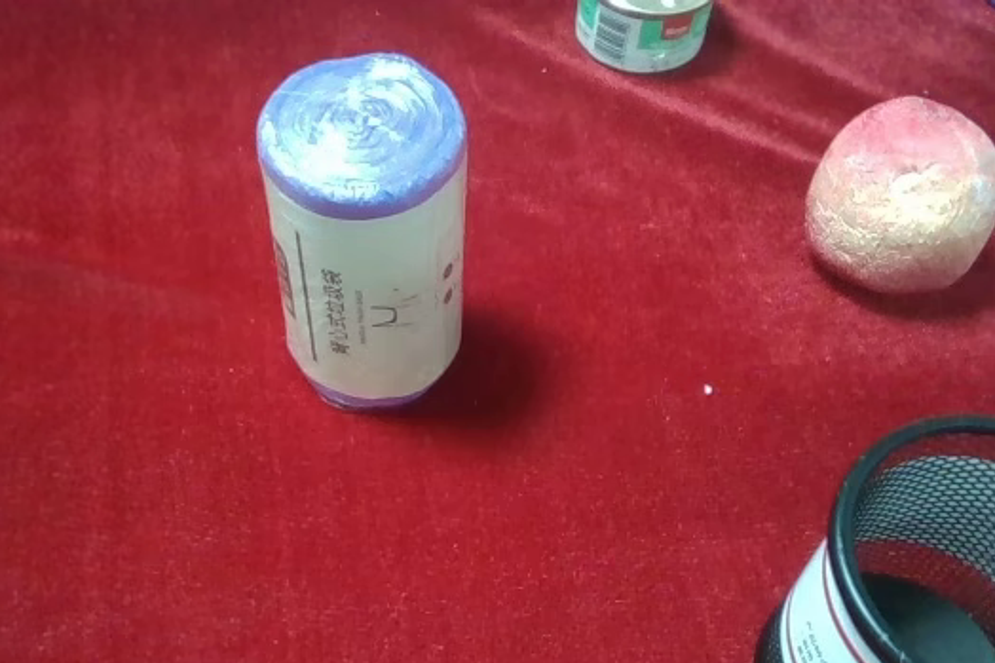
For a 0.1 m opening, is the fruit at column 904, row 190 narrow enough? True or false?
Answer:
True
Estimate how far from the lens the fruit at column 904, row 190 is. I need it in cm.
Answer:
43 cm
